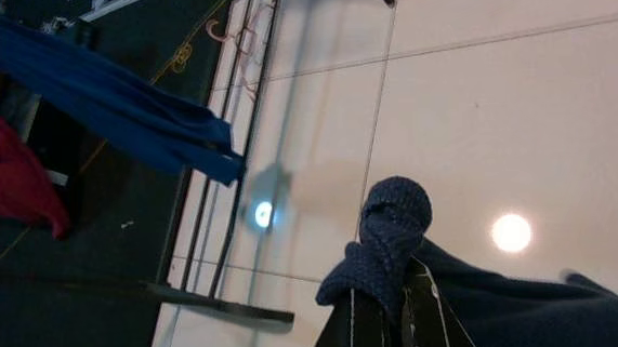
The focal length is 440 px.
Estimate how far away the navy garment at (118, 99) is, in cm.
84.1
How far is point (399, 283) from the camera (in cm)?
8.4
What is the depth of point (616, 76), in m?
0.811
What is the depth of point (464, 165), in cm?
91.9
